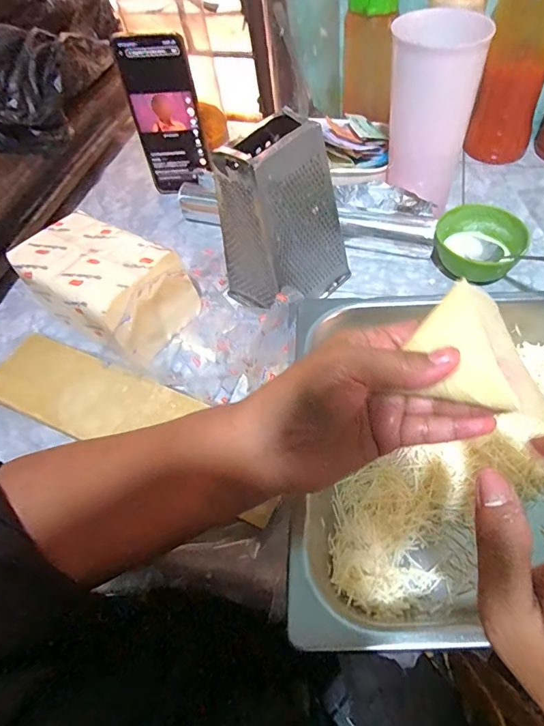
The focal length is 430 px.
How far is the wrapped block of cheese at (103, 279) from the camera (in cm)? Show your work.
Edges: (36, 233), (184, 327)
Real size parallel to the image plane ≈ 17.1 cm
Size in the image = √((184 - 36)² + (327 - 233)²) = 175 px
Depth = focal length · real size / size in the image = 430 · 17.1 / 175 = 42.0 cm
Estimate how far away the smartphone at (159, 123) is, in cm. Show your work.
Edges: (127, 34), (176, 193)
Real size parallel to the image plane ≈ 19.9 cm
Size in the image = √((176 - 127)² + (193 - 34)²) = 166 px
Depth = focal length · real size / size in the image = 430 · 19.9 / 166 = 51.5 cm
